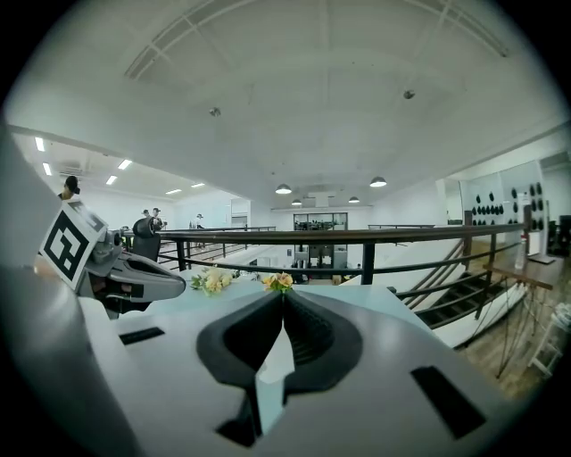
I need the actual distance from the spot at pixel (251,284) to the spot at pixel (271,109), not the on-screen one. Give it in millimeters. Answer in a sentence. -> The real-world distance between the spot at pixel (251,284) and the spot at pixel (271,109) is approximately 3125 millimeters.
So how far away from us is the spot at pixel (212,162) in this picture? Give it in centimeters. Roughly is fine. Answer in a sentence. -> The estimated depth of the spot at pixel (212,162) from the camera is 294 centimeters.
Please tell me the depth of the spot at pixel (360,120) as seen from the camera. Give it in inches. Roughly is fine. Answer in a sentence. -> Seen from the camera, the spot at pixel (360,120) lies at a depth of 95 inches.
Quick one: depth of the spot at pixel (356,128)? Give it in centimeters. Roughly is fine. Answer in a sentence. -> Measured from the camera, the spot at pixel (356,128) is 270 centimeters away.
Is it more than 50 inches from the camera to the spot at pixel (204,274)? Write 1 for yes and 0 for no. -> 0
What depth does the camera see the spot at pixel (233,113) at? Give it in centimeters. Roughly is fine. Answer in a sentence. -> From the lens, the spot at pixel (233,113) is about 218 centimeters away.
